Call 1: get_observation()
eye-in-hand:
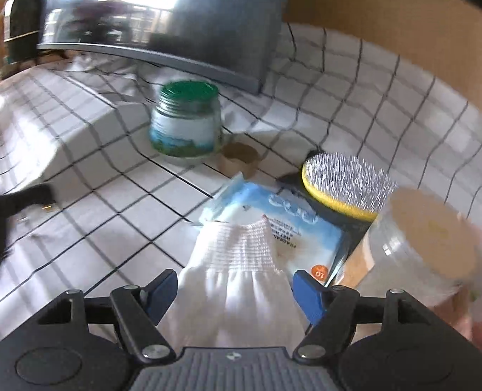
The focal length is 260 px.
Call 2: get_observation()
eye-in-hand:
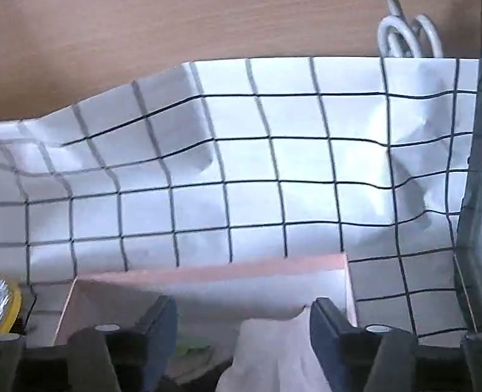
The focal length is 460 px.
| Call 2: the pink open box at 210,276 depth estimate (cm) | 30.9 |
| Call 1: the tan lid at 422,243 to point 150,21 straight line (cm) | 39.8 |
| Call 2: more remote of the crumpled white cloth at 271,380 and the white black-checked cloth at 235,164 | white black-checked cloth |
